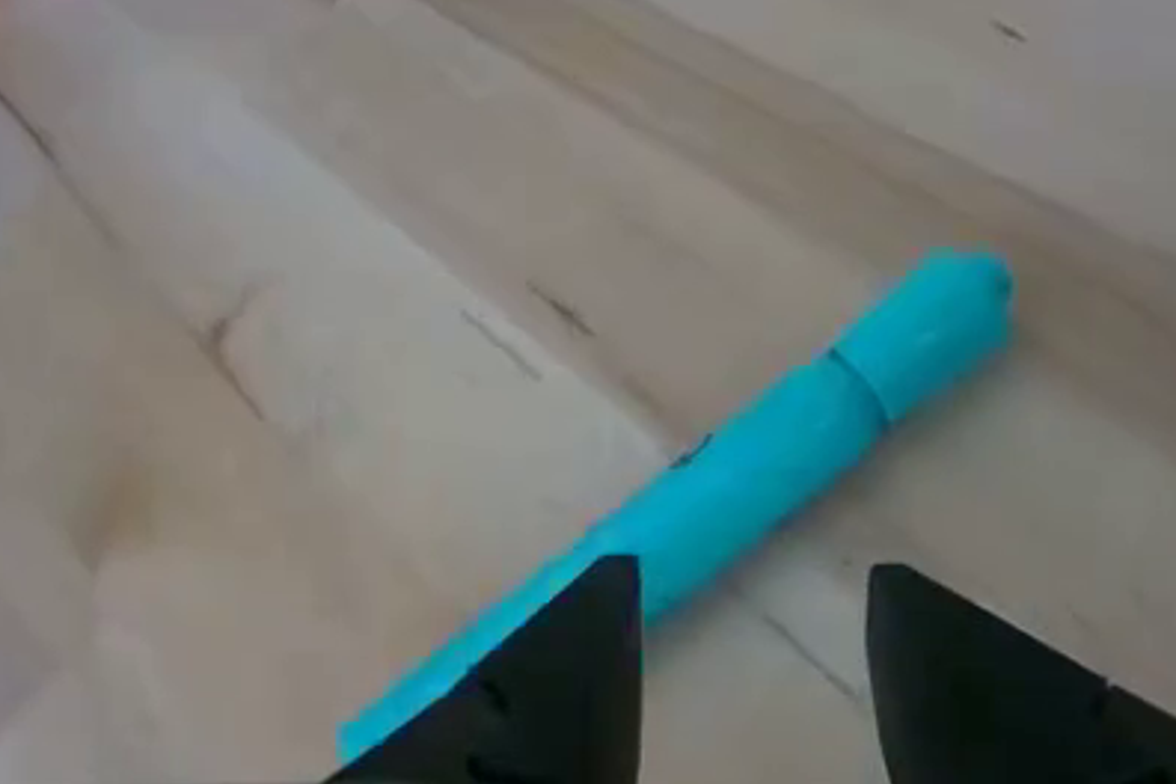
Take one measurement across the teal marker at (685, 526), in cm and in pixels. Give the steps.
Real size ≈ 1.7 cm
Edge pixels: (651, 483), (722, 571)
Size in the image = √((722 - 651)² + (571 - 483)²) = 113 px
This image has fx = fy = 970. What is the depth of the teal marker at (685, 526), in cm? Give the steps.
Depth = focal length · real size / size in the image = 970 · 1.7 / 113 = 14.6 cm
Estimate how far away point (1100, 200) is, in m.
0.158
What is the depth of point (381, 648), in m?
0.163
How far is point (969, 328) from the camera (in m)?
0.141
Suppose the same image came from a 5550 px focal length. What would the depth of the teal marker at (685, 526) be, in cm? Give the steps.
Depth = focal length · real size / size in the image = 5550 · 1.7 / 113 = 83.5 cm
